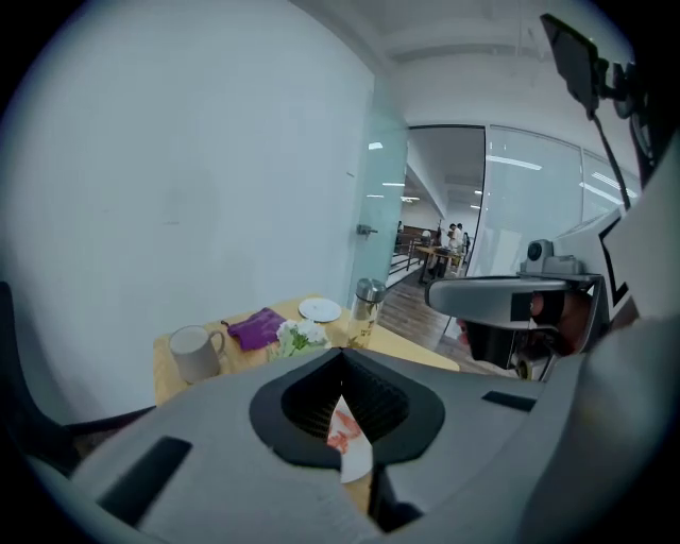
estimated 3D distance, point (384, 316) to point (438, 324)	0.74 m
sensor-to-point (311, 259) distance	1.05 m
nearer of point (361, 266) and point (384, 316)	Point (361, 266)
